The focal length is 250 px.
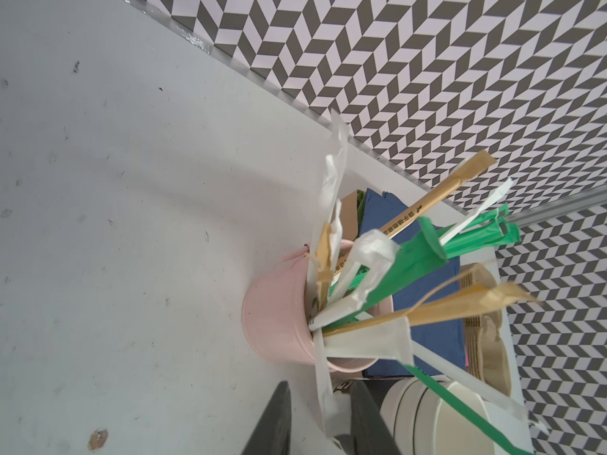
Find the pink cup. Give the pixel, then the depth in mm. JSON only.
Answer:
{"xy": [275, 315], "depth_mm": 206}

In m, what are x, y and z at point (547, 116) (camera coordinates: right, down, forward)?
(0.402, -0.172, 0.425)

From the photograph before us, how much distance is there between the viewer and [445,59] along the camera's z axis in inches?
13.90

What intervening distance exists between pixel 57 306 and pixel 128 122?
17.2 centimetres

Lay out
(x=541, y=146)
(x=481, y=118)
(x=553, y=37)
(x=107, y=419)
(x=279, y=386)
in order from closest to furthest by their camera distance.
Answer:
(x=279, y=386) < (x=107, y=419) < (x=553, y=37) < (x=481, y=118) < (x=541, y=146)

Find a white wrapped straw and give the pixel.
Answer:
[324, 378]

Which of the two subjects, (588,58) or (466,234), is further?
(588,58)

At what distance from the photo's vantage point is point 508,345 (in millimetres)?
650

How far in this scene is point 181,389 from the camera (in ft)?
0.71

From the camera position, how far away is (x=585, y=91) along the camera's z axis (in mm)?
384

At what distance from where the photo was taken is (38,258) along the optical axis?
196mm

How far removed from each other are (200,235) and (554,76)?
1.689 feet

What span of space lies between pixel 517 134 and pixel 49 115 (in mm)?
645

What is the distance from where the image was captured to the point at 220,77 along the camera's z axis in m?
0.36

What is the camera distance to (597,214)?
0.62m

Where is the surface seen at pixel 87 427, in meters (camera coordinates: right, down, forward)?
(-0.156, 0.135, 0.179)

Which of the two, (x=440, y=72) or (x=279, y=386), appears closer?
(x=279, y=386)

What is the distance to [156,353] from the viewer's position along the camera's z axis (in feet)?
0.71

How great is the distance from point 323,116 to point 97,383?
16.51 inches
